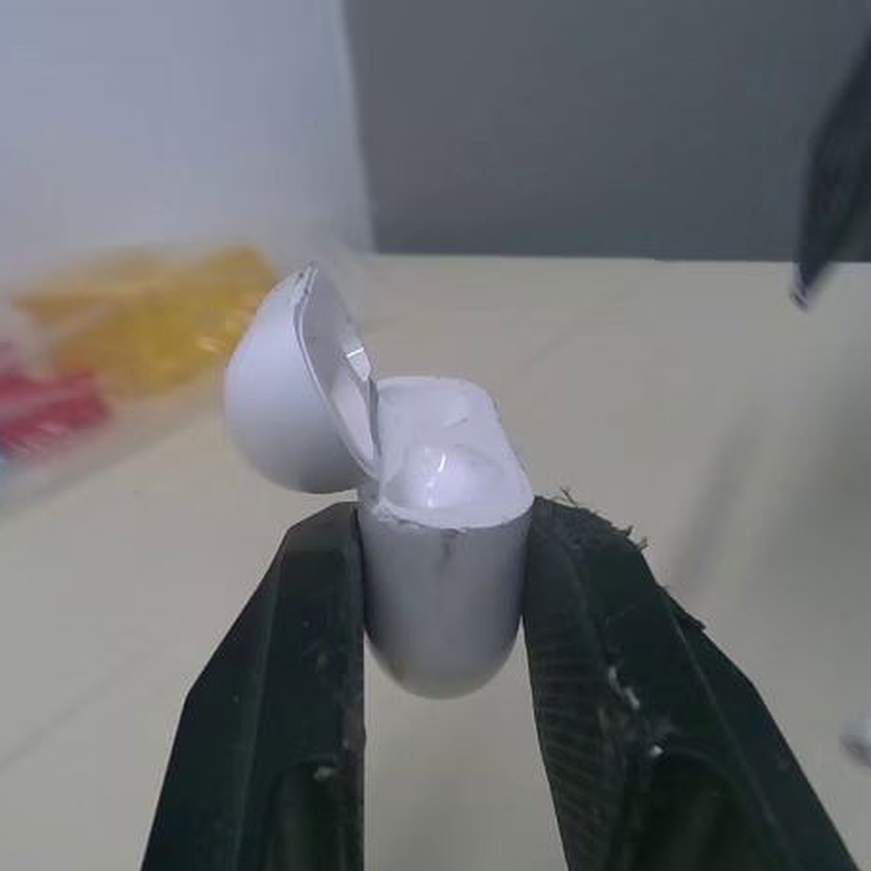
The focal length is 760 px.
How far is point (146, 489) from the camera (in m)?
0.383
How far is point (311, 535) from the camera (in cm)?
8.5
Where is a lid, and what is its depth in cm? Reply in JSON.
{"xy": [299, 387], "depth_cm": 8.1}
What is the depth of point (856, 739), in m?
0.187
